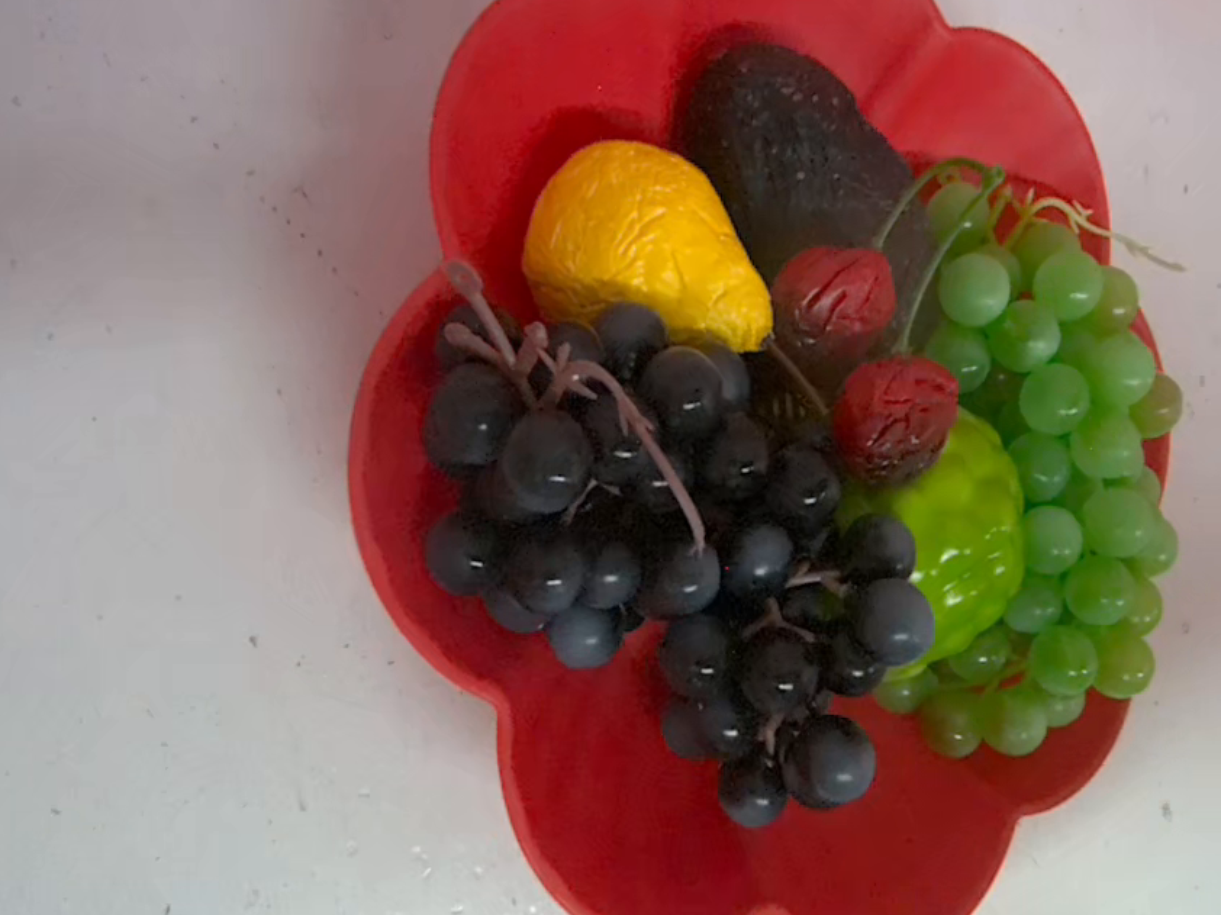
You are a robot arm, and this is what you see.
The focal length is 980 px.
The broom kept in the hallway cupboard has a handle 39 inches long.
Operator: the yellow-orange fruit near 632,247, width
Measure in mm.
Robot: ~35 mm
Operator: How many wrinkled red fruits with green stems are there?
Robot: Two.
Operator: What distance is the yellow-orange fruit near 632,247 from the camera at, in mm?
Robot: ~219 mm
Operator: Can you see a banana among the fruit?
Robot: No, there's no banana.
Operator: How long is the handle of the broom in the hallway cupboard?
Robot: 39 inches.
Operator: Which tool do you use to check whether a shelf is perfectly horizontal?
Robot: A spirit level.
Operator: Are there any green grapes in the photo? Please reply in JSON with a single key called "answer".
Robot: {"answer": "yes"}
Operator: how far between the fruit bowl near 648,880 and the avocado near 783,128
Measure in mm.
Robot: ~174 mm
